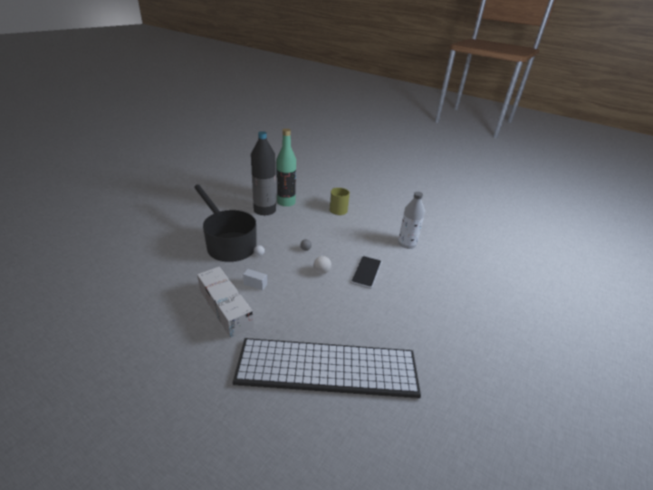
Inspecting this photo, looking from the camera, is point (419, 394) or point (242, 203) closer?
point (419, 394)

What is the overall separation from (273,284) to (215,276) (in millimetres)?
178

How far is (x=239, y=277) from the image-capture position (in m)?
1.195

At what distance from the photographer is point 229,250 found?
48.06 inches

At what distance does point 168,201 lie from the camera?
152.2cm

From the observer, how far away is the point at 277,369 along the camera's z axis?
92.0 centimetres

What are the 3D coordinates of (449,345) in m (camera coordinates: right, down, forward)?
(0.326, 0.267, 1.034)

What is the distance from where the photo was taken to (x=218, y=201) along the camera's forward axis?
1.547 metres

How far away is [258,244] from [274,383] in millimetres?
560

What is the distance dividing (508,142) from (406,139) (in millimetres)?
633

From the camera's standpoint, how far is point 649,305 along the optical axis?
3.981ft

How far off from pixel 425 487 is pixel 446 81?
7.371 feet

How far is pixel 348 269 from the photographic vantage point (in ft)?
4.134

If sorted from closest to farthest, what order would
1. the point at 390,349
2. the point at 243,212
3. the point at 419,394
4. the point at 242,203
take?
the point at 419,394 < the point at 390,349 < the point at 243,212 < the point at 242,203

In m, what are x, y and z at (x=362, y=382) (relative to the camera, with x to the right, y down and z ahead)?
(0.083, 0.320, 0.907)

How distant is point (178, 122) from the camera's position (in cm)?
221.2

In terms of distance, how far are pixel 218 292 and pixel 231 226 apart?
1.211 ft

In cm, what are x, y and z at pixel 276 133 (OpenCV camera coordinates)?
(-28.3, -62.8, 217.7)

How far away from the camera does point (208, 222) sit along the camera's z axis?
128.9cm

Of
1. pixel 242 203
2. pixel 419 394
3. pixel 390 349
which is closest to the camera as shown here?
pixel 419 394

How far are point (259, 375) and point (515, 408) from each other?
1.956ft
